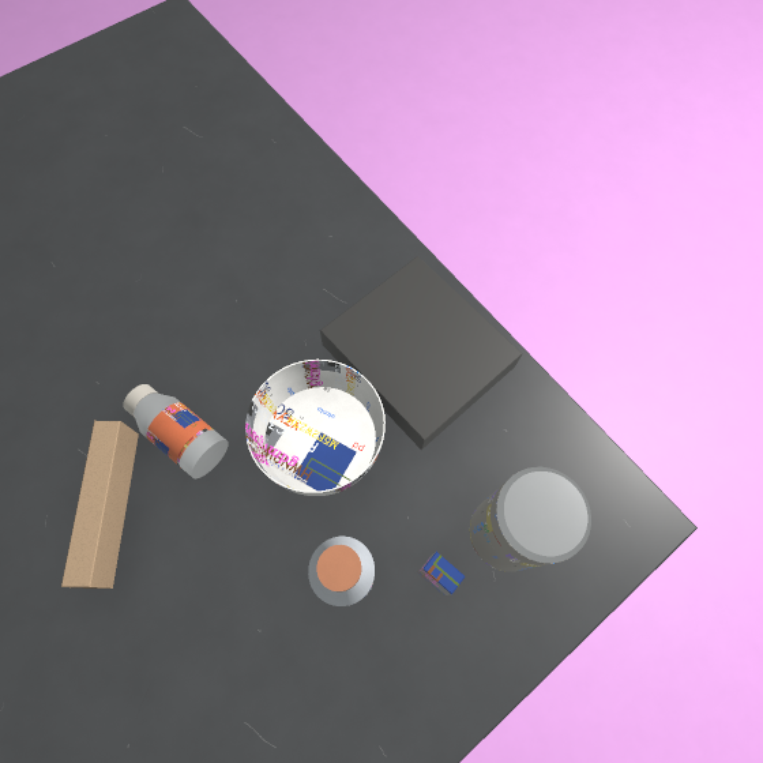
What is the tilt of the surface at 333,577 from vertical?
90°

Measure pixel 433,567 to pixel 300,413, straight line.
19.1 cm

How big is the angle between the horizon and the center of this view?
68°

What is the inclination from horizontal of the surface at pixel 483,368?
0°

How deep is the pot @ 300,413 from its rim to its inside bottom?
4.9 cm

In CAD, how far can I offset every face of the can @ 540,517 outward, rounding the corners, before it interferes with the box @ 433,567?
2.8 cm

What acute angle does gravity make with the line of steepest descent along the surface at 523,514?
90°

